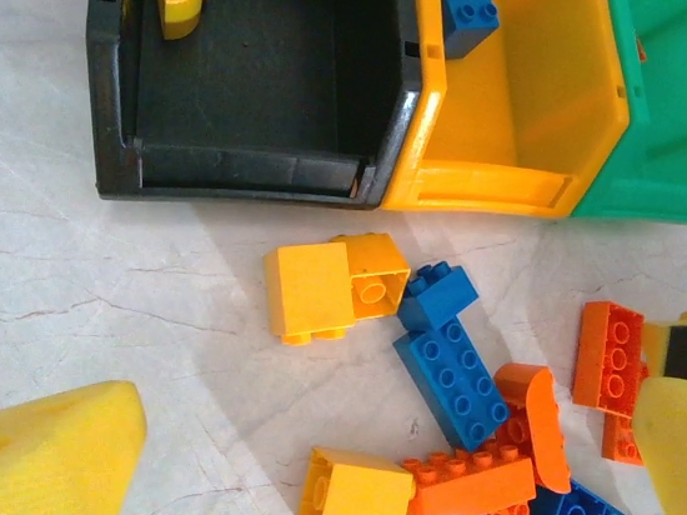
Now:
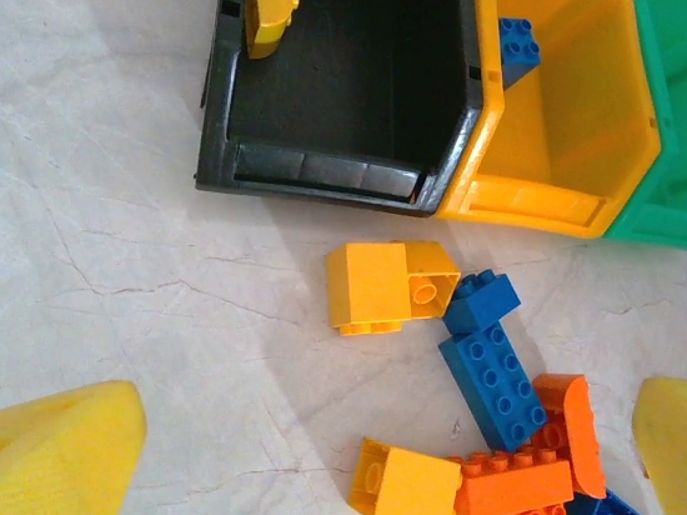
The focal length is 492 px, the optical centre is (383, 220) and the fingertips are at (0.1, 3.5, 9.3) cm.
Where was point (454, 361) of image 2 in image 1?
[409, 360]
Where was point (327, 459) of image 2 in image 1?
[273, 473]
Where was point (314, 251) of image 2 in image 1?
[250, 253]
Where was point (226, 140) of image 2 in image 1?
[124, 145]
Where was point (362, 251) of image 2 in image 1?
[297, 256]
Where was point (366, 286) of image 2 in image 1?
[303, 294]
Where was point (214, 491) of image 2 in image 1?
out of view
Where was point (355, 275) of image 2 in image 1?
[289, 283]
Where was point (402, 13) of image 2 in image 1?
out of view
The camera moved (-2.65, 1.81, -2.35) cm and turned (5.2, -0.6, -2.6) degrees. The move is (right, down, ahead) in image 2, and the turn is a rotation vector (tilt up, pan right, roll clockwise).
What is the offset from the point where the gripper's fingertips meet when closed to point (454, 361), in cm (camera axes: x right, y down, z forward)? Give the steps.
In image 1: (409, 360)
Lens distortion: small
Without the rotation = (409, 360) rotated by (-5.2, 0.6, 2.6) degrees = (407, 411)
Parallax in y = 411 − 361 = 50 px
Pixels from centre = 411 − 220 = 191 px
Depth = (focal length × move down − pixels from centre × move ahead) ÷ parallax = (492 × 1.81 − 191 × (-2.35)) ÷ 50 = (890.52 − (-448.85)) ÷ 50 = 1339.37 ÷ 50 = 26.8 cm
Right of the camera = (x − centre x) × depth ÷ focal length = (454 − 383) × 26.8 ÷ 492 = 3.9 cm
Down from the camera = (y − centre y) × depth ÷ focal length = (361 − 220) × 26.8 ÷ 492 = 7.7 cm
Offset = (right, down, depth) − fingertips = (3.9, 7.7, 26.8) − (0.1, 3.5, 9.3) = (3.8, 4.2, 17.5) cm
Would closing now pinch that exact spot? no
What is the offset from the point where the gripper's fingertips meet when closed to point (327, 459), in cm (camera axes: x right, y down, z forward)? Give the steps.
In image 1: (273, 473)
Lens distortion: small
Without the rotation = (273, 473) rotated by (-5.2, 0.6, 2.6) degrees = (260, 526)
Parallax in x = 260 − 327 = -67 px
Pixels from centre = 260 − 383 = -123 px
Depth = (focal length × move right − pixels from centre × move ahead) ÷ parallax = (492 × (-2.65) − (-123) × (-2.35)) ÷ (-67) = (-1303.8 − 289.05) ÷ (-67) = -1592.85 ÷ (-67) = 23.8 cm
Right of the camera = (x − centre x) × depth ÷ focal length = (327 − 383) × 23.8 ÷ 492 = -2.7 cm
Down from the camera = (y − centre y) × depth ÷ focal length = (459 − 220) × 23.8 ÷ 492 = 11.6 cm
Offset = (right, down, depth) − fingertips = (-2.7, 11.6, 23.8) − (0.1, 3.5, 9.3) = (-2.8, 8.1, 14.5) cm
Would closing now pinch that exact spot? no
